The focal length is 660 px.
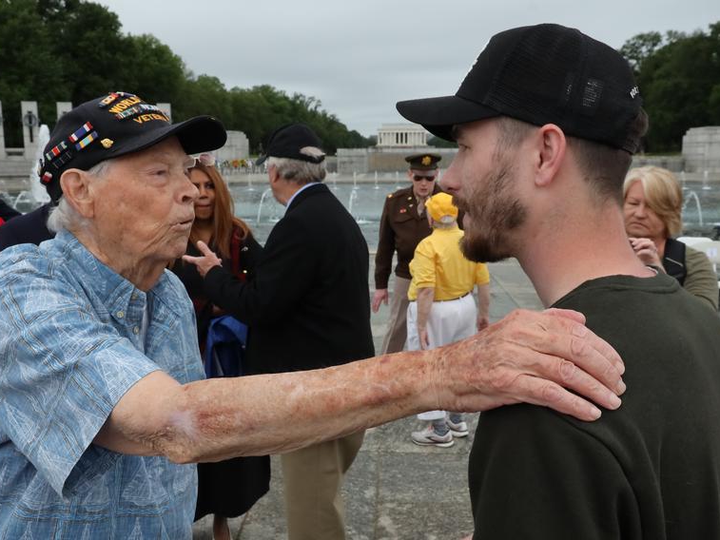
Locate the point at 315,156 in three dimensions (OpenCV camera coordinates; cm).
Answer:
(-24, -62, 358)

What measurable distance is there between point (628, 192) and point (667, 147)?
80776 mm

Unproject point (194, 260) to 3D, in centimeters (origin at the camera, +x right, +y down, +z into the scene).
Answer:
(-91, -5, 359)

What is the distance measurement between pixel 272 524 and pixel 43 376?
2871mm

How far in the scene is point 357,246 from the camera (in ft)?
11.2

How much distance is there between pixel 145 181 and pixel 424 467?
3381 mm

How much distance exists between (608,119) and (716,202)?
33419 millimetres

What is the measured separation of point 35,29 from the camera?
192 feet

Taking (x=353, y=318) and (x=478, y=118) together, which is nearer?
(x=478, y=118)

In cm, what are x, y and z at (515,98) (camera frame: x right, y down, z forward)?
(33, -36, 140)

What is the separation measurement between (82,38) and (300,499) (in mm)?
71749

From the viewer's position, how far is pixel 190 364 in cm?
214

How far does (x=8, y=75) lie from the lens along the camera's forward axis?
5710 centimetres

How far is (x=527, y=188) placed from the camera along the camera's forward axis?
1.45m

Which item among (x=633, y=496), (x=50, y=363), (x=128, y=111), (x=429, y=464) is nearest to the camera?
(x=633, y=496)

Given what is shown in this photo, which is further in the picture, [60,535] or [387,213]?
[387,213]

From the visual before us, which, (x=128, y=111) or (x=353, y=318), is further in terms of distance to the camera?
(x=353, y=318)

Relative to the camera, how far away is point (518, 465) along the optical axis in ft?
3.56

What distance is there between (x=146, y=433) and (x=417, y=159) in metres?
5.75

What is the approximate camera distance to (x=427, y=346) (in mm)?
5383

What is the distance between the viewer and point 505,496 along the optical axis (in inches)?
43.6

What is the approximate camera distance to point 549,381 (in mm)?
1102

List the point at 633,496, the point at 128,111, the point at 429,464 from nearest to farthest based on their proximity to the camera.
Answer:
the point at 633,496 < the point at 128,111 < the point at 429,464
